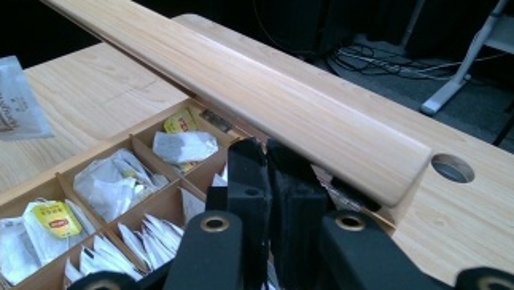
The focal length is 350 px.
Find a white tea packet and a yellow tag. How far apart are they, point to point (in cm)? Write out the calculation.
White tea packet: at (10, 105), depth ≈ 26.3 cm
Yellow tag: at (59, 222), depth ≈ 25.4 cm
Difference in the image plane ≈ 9.7 cm
Depth difference = 26.3 - 25.4 = 0.9 cm
Distance = sqrt(difference in the image plane^2 + depth difference^2) = sqrt(9.7^2 + 0.9^2) = 9.7 cm
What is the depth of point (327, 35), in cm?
181.4
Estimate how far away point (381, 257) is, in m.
0.06
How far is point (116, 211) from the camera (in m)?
0.26
